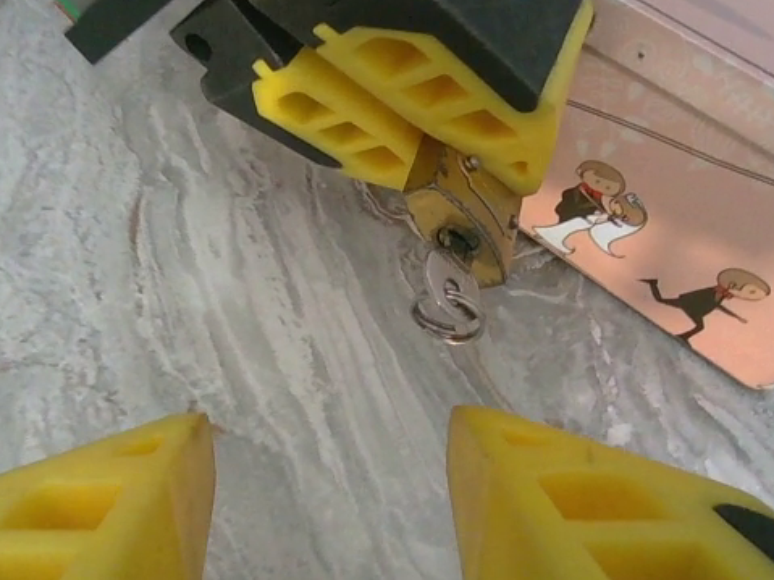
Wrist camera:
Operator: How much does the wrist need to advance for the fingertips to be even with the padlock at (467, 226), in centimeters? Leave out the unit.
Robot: 4.6
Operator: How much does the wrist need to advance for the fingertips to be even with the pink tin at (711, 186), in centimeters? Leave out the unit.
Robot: 8.6
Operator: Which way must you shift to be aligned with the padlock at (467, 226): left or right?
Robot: right
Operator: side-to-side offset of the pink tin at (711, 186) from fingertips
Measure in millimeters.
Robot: right 103
